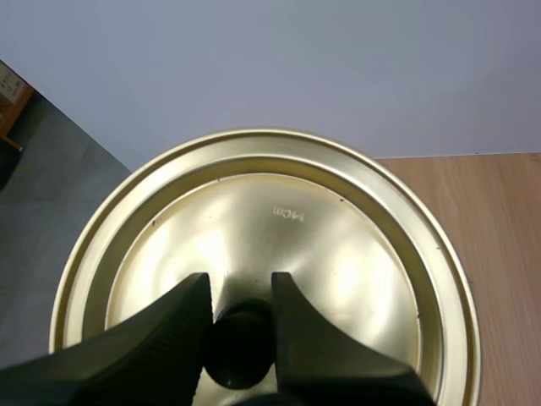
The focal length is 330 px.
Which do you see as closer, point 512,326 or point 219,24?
point 219,24

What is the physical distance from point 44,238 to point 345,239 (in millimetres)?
1720

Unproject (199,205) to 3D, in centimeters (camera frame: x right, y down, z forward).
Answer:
(-3.6, 0.2, 15.5)

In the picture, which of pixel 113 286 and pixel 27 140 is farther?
pixel 27 140

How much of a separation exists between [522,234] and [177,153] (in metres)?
0.447

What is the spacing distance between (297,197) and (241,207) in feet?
0.087

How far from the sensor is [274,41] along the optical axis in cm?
34.1

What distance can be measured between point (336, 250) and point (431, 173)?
15.67 inches

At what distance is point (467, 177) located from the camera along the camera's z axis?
46.7 centimetres

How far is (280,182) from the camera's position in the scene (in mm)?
155

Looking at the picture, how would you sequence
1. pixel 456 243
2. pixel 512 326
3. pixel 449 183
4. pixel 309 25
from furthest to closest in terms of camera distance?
pixel 449 183, pixel 456 243, pixel 512 326, pixel 309 25

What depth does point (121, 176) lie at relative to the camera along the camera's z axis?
1.548 m

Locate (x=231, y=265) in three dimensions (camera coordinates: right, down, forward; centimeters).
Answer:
(-2.0, 2.8, 14.6)

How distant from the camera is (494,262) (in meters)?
0.404

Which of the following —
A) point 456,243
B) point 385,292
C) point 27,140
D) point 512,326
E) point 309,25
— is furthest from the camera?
point 27,140

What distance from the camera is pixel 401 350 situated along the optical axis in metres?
0.133

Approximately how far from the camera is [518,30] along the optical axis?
0.307 meters

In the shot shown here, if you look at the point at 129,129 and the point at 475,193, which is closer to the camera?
the point at 475,193

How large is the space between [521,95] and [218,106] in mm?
365

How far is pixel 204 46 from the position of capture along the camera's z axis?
0.353 metres

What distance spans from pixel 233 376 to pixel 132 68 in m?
0.389

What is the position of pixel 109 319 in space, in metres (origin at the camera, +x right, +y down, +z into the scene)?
(-0.075, 0.053, 0.147)

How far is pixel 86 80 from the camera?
414mm
